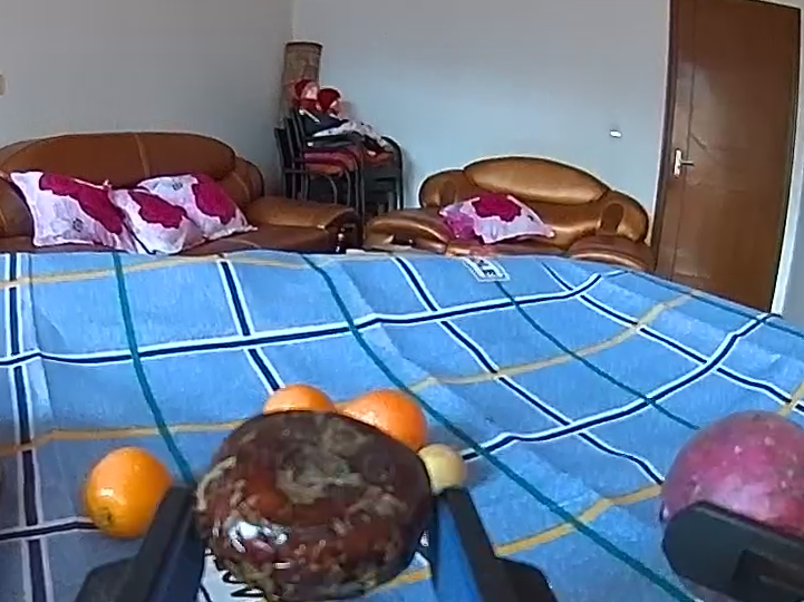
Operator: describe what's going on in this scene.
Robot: a gripper is at a dark, mottled round item on a checked cloth, with some orange fruits and a pinkish-purple round item nearby. behind it is a room with brown leather-look sofas, floral pillows, stacked chairs and a closed wooden door.
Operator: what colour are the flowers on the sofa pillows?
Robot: bright pink or magenta
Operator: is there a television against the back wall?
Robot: no, there's no television against that wall.
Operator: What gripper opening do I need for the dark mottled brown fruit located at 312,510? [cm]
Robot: 3.7 centimeters.
